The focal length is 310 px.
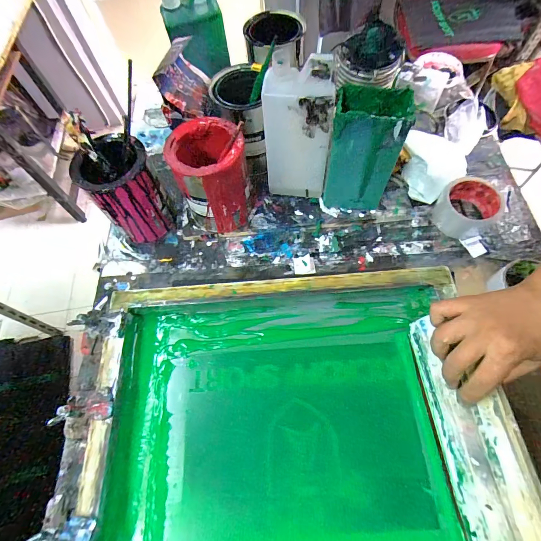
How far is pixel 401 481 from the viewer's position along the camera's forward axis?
38.6 cm

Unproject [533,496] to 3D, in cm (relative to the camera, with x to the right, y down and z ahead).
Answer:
(23.2, 20.0, 27.6)

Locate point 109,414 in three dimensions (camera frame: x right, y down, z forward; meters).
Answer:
(-0.206, 0.184, 0.399)

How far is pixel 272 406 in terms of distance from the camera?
0.430m

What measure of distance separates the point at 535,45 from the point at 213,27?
1.900 m

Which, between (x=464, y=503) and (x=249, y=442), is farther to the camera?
(x=249, y=442)

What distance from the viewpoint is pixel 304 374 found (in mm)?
445

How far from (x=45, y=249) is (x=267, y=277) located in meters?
1.467

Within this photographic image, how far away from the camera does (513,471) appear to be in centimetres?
29.0

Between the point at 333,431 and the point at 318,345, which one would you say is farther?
the point at 318,345

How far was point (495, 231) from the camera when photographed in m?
0.519

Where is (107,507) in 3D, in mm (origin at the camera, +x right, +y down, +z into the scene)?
(-189, 275, 362)

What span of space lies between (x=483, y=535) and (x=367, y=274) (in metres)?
0.308

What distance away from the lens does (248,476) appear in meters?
0.401

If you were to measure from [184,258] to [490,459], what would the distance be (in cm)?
47.8

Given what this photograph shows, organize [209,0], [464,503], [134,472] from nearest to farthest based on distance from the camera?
[464,503] < [134,472] < [209,0]

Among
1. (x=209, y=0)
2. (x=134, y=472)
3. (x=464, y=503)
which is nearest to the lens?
(x=464, y=503)

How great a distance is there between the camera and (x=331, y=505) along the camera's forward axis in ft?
1.259

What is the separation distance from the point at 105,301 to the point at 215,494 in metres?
0.326

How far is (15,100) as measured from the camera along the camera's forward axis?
151.3 cm

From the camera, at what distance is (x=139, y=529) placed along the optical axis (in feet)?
1.227

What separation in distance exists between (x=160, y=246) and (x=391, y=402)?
43.5 cm

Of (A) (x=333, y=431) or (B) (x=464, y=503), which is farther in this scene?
(A) (x=333, y=431)
